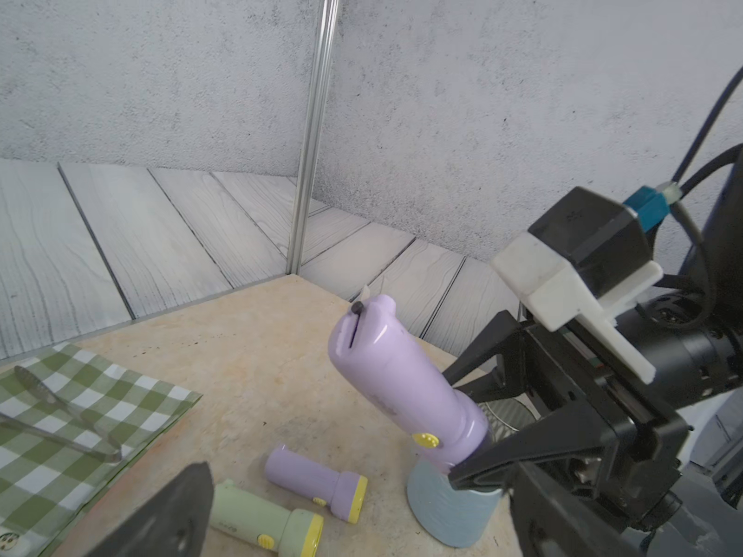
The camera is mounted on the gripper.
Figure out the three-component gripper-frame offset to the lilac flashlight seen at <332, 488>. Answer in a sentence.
To bring the fingertips to the lilac flashlight seen at <332, 488>, the gripper must move 2.1 cm left, 25.0 cm down and 15.8 cm forward.

